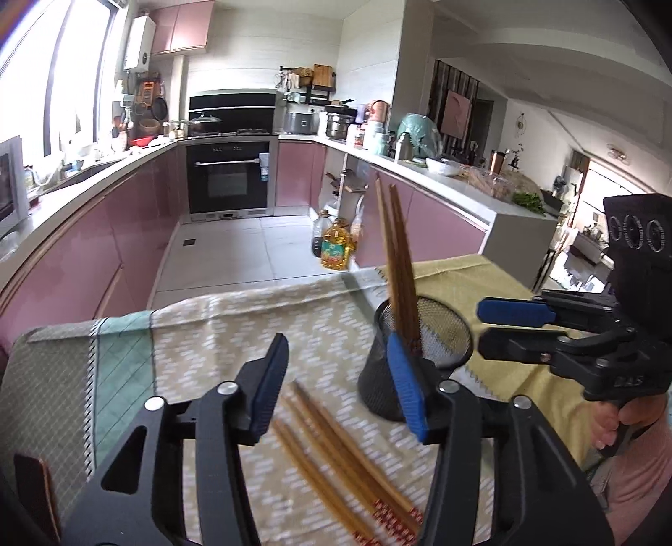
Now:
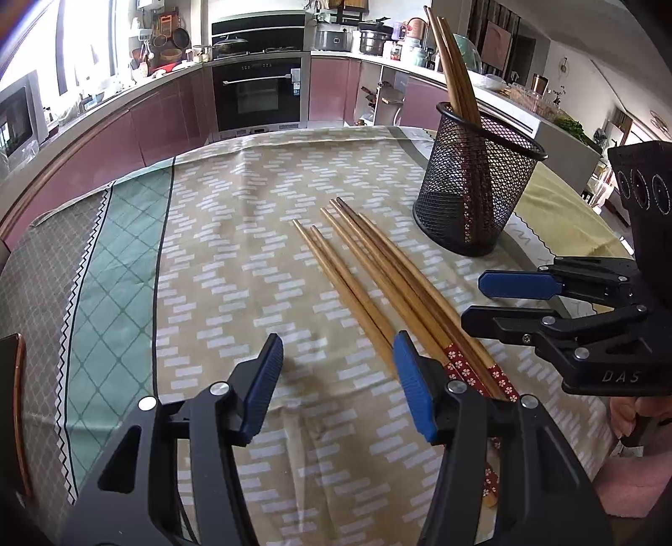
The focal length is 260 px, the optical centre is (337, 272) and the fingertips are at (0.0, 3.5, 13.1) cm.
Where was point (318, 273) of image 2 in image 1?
[282, 454]
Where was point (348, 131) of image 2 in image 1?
[303, 289]
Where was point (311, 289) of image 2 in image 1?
[278, 466]
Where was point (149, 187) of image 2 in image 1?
[132, 347]
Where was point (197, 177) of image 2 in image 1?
[174, 345]
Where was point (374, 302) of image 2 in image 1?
[323, 475]
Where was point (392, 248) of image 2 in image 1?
[336, 429]
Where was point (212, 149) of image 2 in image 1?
[183, 312]
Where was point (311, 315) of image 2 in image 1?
[281, 485]
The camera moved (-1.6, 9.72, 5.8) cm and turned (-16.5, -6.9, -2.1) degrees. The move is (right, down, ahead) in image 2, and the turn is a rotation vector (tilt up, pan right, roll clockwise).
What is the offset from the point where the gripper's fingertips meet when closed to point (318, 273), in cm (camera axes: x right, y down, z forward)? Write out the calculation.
Match in image 1: (282, 454)
Lens distortion: too large to triangulate
Estimated depth ≈ 16.3 cm
Right of the camera = (x − centre x) × depth ÷ focal length = (318 − 337) × 16.3 ÷ 260 = -1.2 cm
Down from the camera = (y − centre y) × depth ÷ focal length = (273 − 272) × 16.3 ÷ 260 = 0.1 cm
From the fingertips = (right, down, depth) − fingertips = (-1.2, 0.1, 16.3) − (0.0, 3.5, 13.1) = (-1.2, -3.4, 3.2) cm
Is that point where the fingertips would close? no
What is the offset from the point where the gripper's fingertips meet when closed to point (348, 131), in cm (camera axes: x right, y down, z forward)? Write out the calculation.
Match in image 1: (303, 289)
Lens distortion: too large to triangulate
Estimated depth ≈ 29.0 cm
Right of the camera ≈ 1.4 cm
Down from the camera ≈ -17.6 cm
From the fingertips = (right, down, depth) − fingertips = (1.4, -17.6, 29.0) − (0.0, 3.5, 13.1) = (1.4, -21.1, 15.9) cm
Is that point where the fingertips would close? no
